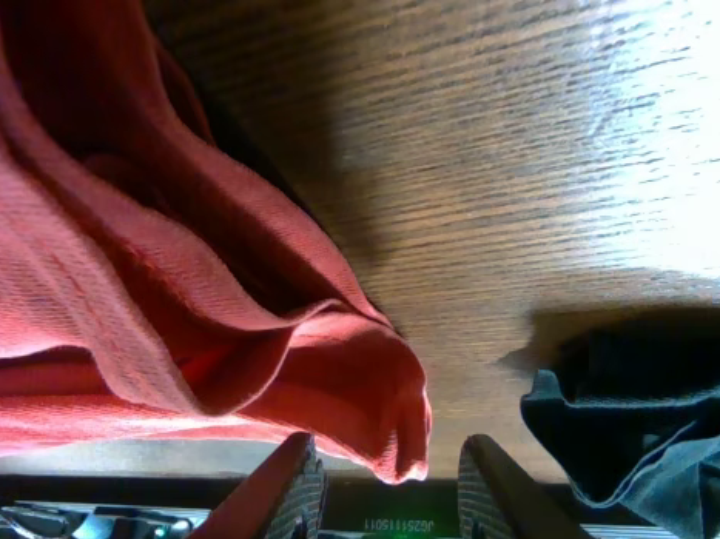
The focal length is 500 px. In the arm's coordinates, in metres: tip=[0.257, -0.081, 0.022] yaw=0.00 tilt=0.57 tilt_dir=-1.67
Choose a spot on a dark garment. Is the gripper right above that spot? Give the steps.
Dark garment: pixel (697, 421)
Spot straight below the gripper: (396, 304)
Error right in the image ≈ 0.086 m
Error up in the image ≈ -0.040 m
Image right, in the arm's axes = (cos(yaw), sin(yaw)) = (cos(0.00), sin(0.00)) = (1.000, 0.000)
Image up, in the arm's axes = (-sin(yaw), cos(yaw)) = (0.000, 1.000)
Move = error right × image right + error up × image up = 0.086 × (1.000, 0.000) + (-0.040) × (0.000, 1.000) = (0.086, -0.040) m
Target = tip + move = (0.257, -0.081) + (0.086, -0.040) = (0.343, -0.121) m
Length of the move = √(0.086² + (-0.040)²) = 0.095 m
Lined up (within 0.02 m)? 0.095 ≥ 0.02, so no
